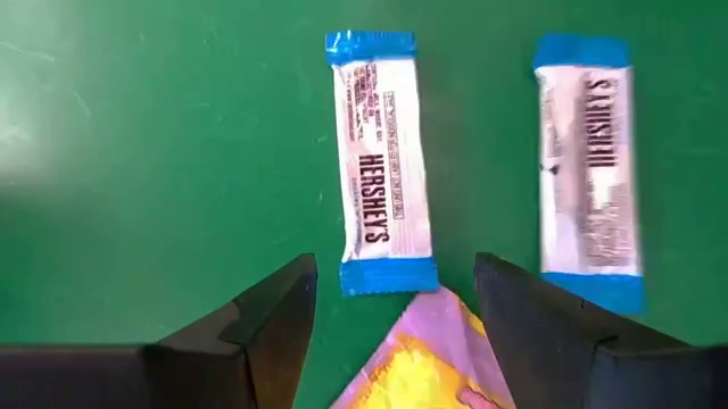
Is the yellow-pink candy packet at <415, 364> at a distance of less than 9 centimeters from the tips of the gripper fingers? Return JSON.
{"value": true}
